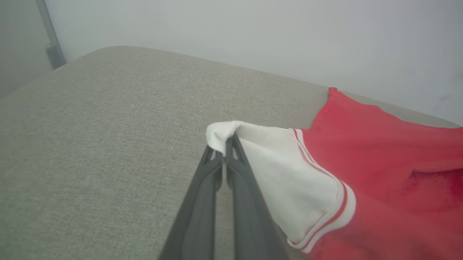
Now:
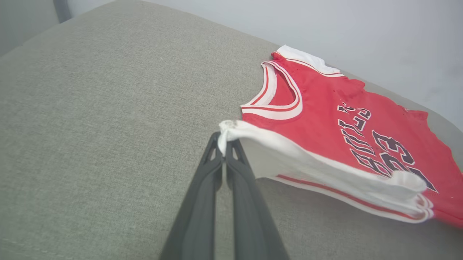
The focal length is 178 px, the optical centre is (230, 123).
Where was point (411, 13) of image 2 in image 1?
[400, 26]
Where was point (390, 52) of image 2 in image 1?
[385, 66]
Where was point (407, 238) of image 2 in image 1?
out of view
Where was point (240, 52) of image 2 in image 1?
[222, 87]
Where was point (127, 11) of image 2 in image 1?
[106, 58]
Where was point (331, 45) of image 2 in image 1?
[322, 66]
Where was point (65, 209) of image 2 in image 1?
out of view
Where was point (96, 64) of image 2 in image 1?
[58, 120]
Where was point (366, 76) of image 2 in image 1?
[365, 93]
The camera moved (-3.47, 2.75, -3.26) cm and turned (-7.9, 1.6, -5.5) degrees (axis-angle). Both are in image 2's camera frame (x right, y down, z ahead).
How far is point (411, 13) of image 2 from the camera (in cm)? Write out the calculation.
Match in image 1: (400, 26)
Lens distortion: too large to triangulate
Depth by eye ≈ 50.2 cm
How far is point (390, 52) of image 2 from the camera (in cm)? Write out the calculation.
Match in image 1: (385, 66)
Lens distortion: too large to triangulate
Depth by eye ≈ 59.0 cm
